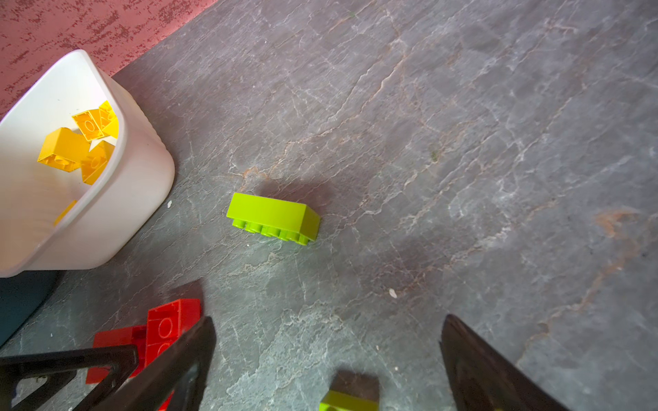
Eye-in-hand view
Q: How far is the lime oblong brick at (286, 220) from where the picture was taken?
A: 15.8 centimetres
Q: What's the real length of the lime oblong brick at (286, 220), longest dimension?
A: 7.0 centimetres
